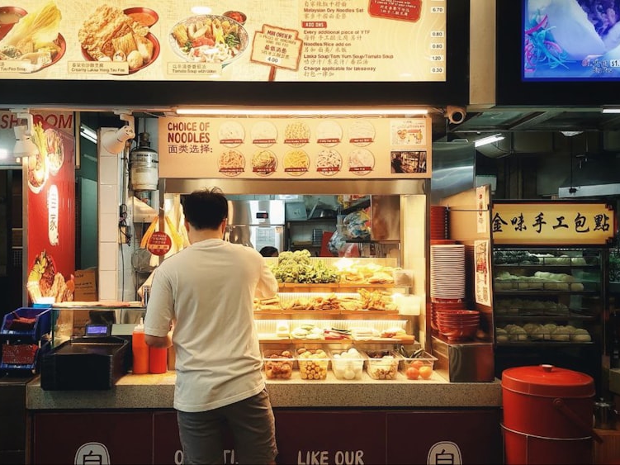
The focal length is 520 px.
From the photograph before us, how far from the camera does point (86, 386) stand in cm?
358

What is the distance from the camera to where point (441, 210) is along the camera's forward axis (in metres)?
4.75

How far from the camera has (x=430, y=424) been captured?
3.87 m

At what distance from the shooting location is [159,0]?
3.63 m

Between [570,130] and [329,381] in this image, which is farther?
[570,130]

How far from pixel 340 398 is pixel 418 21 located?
2788mm

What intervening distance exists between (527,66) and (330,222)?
13.6ft

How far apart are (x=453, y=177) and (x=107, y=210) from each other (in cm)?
375

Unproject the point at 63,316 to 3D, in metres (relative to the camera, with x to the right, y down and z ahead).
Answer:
(-1.93, 0.66, 3.95)

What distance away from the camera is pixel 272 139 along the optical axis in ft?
14.1

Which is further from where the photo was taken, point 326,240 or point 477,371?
point 326,240

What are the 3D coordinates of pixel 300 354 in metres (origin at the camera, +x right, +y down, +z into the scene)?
(-0.08, 0.98, 4.18)

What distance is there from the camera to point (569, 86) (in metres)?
3.91

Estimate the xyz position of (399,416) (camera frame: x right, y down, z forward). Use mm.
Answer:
(643, 1340, 3860)

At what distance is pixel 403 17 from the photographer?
12.5 ft

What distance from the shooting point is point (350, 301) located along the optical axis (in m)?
4.40

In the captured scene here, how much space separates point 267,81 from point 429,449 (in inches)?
114

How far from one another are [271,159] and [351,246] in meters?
2.01

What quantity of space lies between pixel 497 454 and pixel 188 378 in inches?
95.4

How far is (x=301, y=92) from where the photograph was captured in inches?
147

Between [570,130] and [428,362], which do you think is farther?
[570,130]
